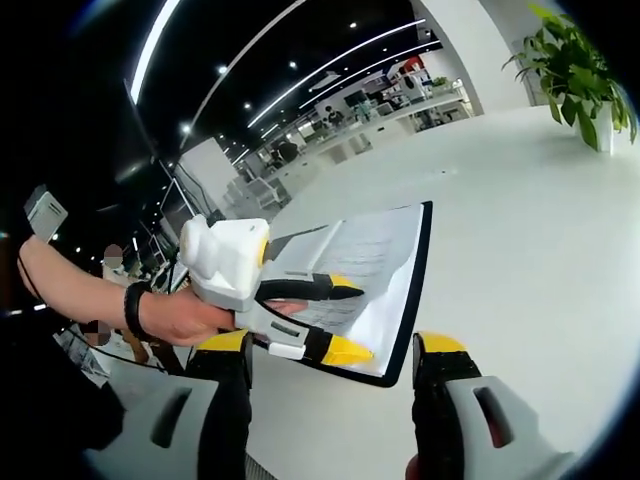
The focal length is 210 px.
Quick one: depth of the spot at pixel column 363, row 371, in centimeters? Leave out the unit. 18.2
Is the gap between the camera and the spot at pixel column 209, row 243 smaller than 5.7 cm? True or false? false
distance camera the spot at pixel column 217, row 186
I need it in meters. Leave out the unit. 4.020
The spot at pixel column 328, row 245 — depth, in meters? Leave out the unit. 0.418
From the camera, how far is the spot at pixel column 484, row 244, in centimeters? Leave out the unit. 21.6
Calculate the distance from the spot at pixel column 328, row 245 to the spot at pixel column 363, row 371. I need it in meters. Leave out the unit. 0.270
